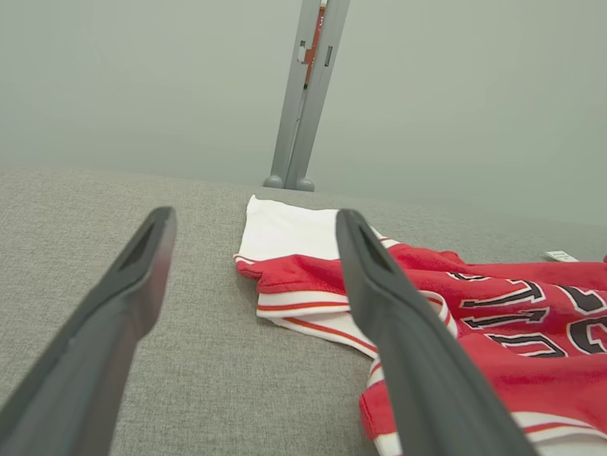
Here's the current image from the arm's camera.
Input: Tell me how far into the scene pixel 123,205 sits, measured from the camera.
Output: ~0.347 metres.
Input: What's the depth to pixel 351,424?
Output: ~0.222 metres.
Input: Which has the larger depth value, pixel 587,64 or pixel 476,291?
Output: Pixel 587,64.
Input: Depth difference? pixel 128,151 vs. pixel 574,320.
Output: ~0.374 metres.
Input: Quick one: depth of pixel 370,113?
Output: ~0.749 metres.
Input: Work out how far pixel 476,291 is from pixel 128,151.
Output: ~0.625 metres.
